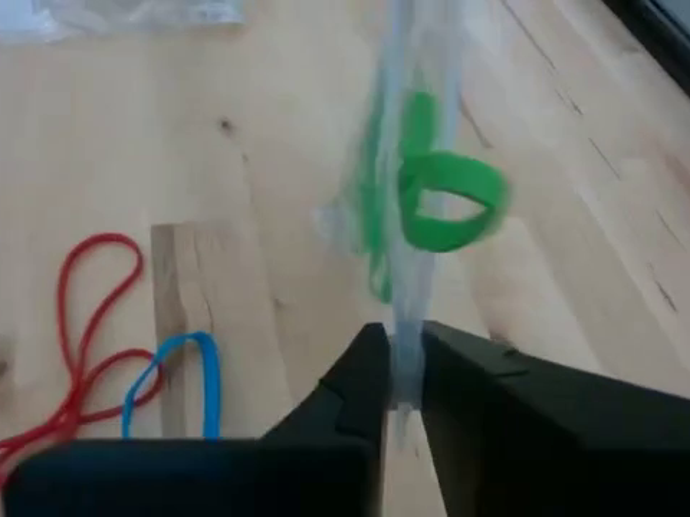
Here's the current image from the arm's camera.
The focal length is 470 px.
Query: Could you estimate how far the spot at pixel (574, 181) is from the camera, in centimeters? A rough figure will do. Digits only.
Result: 26
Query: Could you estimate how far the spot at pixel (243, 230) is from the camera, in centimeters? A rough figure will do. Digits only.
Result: 20
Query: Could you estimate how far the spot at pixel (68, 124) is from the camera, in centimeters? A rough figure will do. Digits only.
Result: 22
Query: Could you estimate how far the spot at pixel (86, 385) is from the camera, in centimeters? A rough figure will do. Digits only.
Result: 16
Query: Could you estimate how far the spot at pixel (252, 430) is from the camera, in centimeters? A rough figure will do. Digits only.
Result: 16
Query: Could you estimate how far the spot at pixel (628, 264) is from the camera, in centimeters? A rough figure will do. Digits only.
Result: 23
